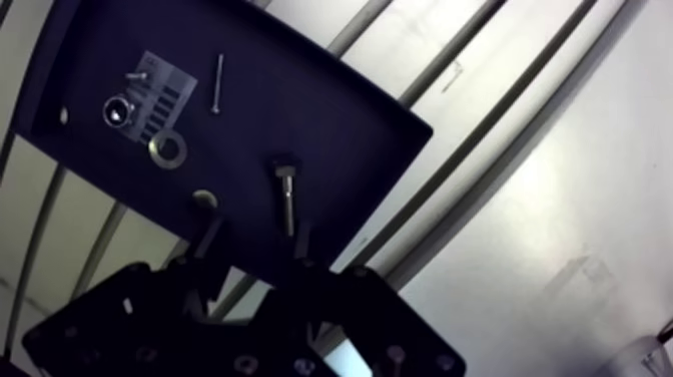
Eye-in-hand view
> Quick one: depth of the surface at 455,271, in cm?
~25.3 cm.
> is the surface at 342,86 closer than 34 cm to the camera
Yes.
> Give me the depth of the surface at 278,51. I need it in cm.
~19.2 cm.
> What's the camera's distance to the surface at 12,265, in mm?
~231 mm.
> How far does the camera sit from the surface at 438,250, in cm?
~24.5 cm.
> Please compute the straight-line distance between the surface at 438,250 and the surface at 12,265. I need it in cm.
~33.4 cm.
